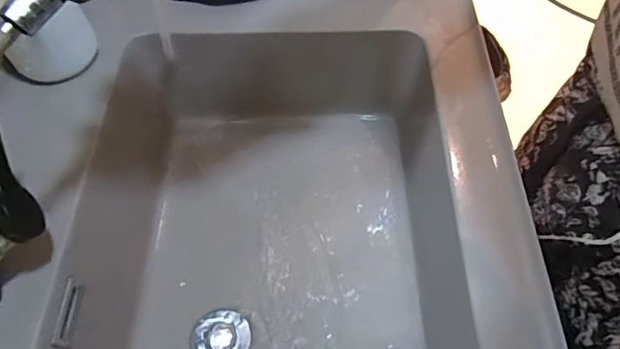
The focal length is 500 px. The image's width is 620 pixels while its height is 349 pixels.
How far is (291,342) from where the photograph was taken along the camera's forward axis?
0.51 metres

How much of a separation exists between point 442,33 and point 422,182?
0.18 m

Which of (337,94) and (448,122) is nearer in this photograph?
(448,122)

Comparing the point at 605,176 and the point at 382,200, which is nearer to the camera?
the point at 605,176

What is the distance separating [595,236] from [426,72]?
0.948 ft

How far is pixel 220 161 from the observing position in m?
0.63

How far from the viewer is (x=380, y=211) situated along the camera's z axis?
586 millimetres

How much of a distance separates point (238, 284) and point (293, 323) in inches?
3.06

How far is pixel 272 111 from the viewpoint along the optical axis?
0.65 m

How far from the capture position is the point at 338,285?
538 mm

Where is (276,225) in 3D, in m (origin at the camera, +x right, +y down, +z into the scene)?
(-0.037, 0.058, 0.585)

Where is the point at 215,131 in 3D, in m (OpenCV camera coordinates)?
(-0.120, -0.056, 0.658)

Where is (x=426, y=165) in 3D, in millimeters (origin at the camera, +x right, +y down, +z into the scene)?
(144, -11, 612)

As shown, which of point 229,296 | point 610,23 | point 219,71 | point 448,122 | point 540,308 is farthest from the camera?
point 219,71

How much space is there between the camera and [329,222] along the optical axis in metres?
0.58

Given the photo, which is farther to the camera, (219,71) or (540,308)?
(219,71)

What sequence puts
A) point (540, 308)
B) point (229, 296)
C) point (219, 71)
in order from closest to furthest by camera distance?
point (540, 308) → point (229, 296) → point (219, 71)

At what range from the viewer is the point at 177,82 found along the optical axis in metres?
0.61

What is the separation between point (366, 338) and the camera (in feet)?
1.67

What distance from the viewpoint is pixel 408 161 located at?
0.61m

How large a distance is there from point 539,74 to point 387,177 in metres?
0.67

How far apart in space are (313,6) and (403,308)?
352 millimetres

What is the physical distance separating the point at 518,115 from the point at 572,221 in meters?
0.94
